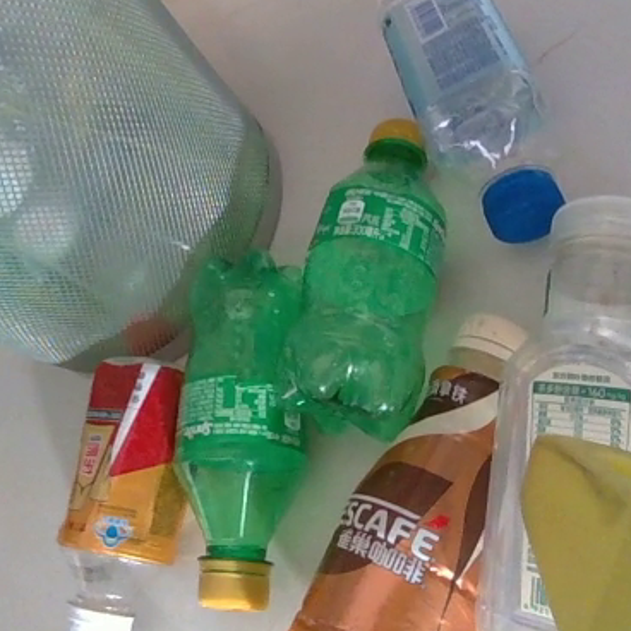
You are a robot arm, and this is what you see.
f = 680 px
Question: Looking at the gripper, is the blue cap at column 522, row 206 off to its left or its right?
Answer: Right.

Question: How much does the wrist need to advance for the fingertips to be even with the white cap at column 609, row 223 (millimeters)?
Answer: About 158 mm.

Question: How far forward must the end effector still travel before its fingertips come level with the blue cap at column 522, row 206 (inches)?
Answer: About 7.5 in.

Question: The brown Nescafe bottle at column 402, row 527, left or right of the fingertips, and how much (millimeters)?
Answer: Right: 58 mm.

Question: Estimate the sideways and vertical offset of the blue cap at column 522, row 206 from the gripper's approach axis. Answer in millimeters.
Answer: Right: 122 mm, then down: 48 mm.

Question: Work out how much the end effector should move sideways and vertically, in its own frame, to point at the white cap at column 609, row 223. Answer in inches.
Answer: Right: 5.6 in, then down: 1.6 in.

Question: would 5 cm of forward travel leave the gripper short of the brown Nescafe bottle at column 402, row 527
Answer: Yes.

